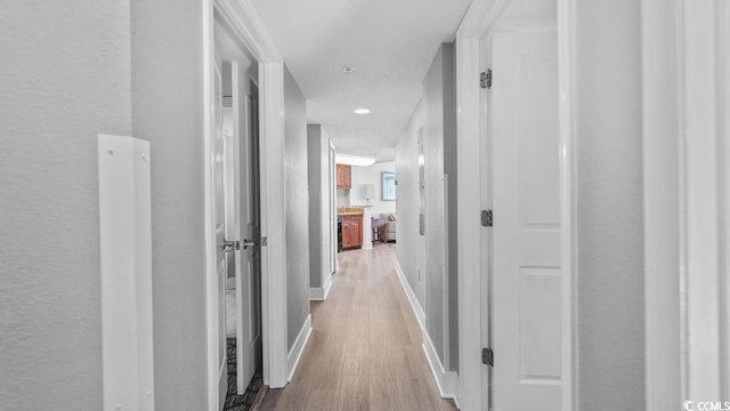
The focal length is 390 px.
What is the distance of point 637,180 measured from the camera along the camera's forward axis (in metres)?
0.89

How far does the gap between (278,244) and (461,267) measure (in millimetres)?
1116

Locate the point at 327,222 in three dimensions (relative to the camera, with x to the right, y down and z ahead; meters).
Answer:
(-0.53, 0.24, 5.64)

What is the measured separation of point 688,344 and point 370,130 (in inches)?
190

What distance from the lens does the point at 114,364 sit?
715 mm

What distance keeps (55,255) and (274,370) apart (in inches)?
82.2

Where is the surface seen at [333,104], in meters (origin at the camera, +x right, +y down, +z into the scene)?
(-0.30, -0.98, 3.82)

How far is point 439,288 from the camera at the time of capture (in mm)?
2566

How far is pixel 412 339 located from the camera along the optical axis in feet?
11.0

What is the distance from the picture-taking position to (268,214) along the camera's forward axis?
245 cm

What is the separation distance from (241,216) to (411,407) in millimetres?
1460

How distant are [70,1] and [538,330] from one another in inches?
81.7

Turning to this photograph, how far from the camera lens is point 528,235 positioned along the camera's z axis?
6.36ft

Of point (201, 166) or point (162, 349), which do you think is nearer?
point (162, 349)

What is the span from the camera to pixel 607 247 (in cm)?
93

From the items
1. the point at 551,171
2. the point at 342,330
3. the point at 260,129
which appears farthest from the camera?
the point at 342,330

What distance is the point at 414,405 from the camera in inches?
89.5

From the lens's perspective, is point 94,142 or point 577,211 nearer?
point 94,142

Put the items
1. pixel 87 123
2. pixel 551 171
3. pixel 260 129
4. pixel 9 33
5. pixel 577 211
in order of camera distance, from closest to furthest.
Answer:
pixel 9 33
pixel 87 123
pixel 577 211
pixel 551 171
pixel 260 129

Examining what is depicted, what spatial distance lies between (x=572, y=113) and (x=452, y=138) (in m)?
1.29

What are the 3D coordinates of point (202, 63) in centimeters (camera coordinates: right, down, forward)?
(-53, -46, 128)

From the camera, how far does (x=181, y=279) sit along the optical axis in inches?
43.9

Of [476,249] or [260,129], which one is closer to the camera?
[476,249]
